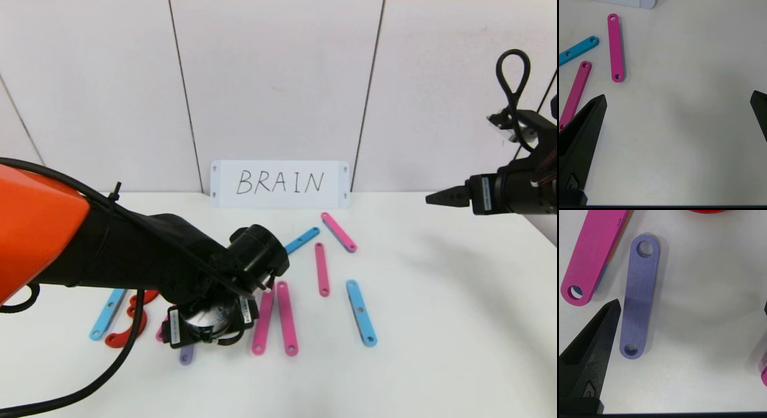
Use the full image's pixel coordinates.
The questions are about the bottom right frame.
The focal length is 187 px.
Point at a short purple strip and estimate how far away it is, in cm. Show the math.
Pixel: (640, 297)
Endpoints: (632, 359), (647, 234)
Apparent size = √((647 - 632)² + (359 - 234)²) = 126 px
Actual size ≈ 8.8 cm
Depth = focal length × actual size / apparent size = 187 × 8.8 / 126 = 13.1 cm
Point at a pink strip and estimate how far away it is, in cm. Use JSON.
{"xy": [593, 257], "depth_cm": 11.6}
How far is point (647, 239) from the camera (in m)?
0.115
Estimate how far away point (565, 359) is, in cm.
7.3
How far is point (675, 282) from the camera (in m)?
0.128
